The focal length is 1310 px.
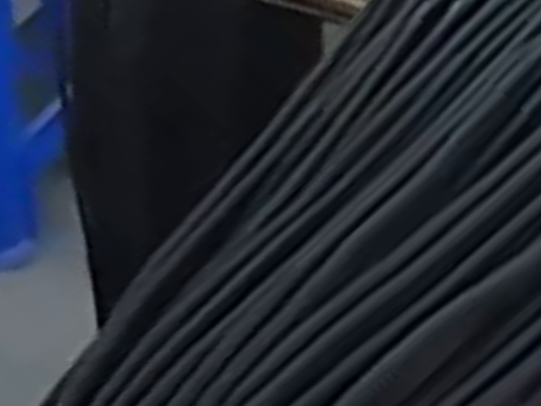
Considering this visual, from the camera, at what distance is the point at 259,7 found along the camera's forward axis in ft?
1.948

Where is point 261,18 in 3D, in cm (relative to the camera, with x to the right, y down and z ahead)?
(-0.4, -8.4, 59.6)

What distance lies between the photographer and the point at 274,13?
0.596 metres

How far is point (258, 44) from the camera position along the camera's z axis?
600 millimetres

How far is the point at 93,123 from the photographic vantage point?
615mm

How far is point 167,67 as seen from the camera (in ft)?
1.970

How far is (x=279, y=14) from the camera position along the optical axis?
23.47 inches

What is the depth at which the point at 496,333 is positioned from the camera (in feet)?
0.992

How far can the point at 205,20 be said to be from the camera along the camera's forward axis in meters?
0.594

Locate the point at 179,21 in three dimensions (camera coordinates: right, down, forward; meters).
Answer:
(-0.042, -0.083, 0.597)

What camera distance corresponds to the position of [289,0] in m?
0.596

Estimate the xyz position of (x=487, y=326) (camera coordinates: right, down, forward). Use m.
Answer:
(0.049, 0.028, 0.301)
